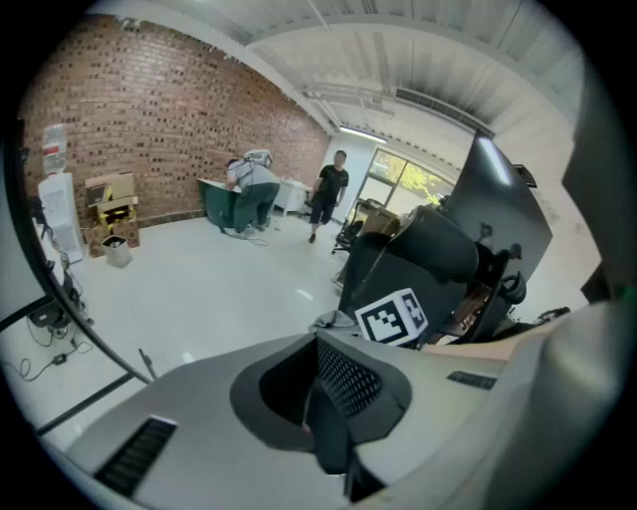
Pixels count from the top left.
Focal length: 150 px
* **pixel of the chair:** <428, 254>
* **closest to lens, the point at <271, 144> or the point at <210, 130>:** point at <210, 130>
